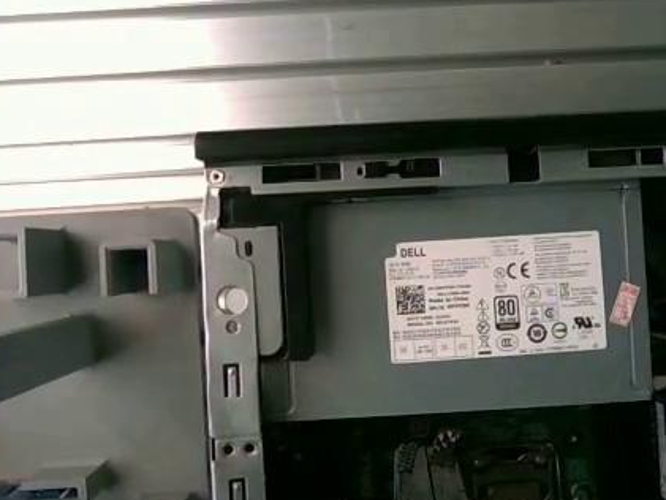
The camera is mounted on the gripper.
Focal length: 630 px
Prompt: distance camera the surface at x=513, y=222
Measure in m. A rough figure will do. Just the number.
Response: 0.22

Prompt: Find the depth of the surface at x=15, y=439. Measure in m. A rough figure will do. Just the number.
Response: 0.39

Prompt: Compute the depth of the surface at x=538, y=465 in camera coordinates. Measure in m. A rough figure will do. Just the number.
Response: 0.35

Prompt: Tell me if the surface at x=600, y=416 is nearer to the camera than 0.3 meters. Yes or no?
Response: No.

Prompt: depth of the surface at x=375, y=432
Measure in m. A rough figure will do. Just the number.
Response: 0.36

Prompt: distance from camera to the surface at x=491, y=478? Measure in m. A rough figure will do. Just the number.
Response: 0.35

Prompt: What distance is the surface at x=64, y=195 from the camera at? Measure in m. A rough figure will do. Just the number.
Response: 0.39

